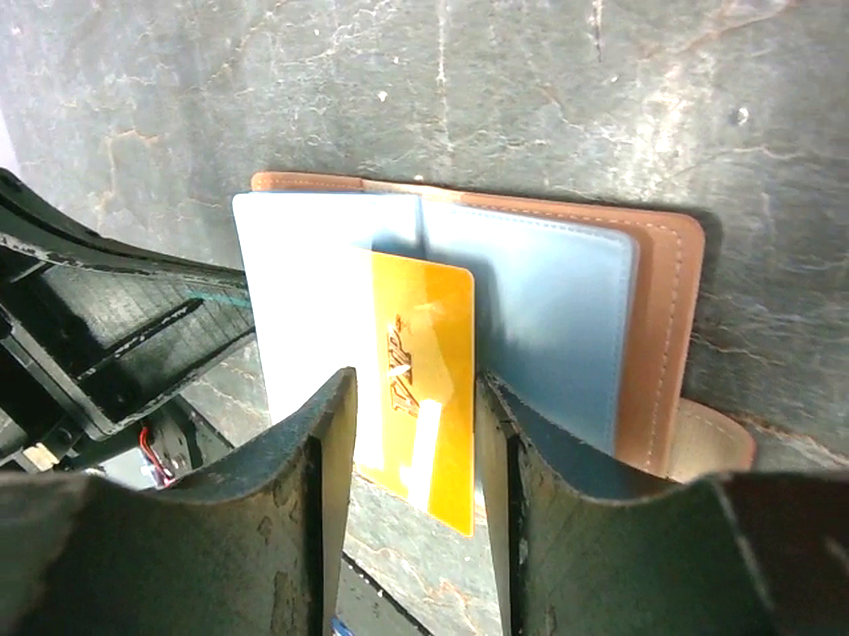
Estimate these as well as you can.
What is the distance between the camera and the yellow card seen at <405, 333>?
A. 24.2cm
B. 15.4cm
B
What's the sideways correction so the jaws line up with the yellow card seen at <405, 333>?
0.3cm left
